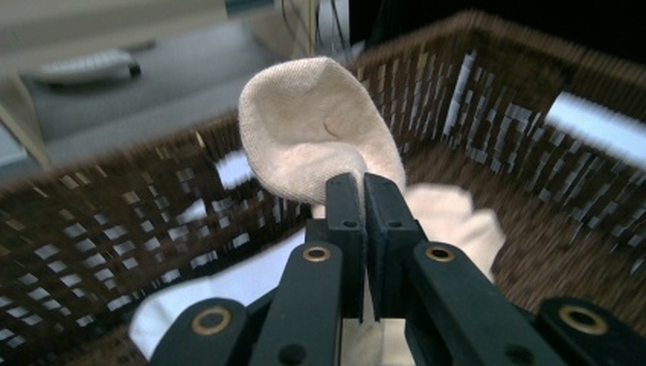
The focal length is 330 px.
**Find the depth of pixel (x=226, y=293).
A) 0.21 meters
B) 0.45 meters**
A

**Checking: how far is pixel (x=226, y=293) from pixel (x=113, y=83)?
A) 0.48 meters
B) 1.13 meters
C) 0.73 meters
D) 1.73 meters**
D

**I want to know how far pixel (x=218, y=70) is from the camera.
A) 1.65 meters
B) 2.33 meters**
A

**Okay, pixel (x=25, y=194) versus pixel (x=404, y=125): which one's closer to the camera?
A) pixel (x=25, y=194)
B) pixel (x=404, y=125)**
A

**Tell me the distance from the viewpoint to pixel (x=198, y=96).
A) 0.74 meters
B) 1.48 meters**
B

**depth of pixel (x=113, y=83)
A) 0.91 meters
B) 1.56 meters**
B

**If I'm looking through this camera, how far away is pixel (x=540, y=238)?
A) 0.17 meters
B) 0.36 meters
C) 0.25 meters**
C

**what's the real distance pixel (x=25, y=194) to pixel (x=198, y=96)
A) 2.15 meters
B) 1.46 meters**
B

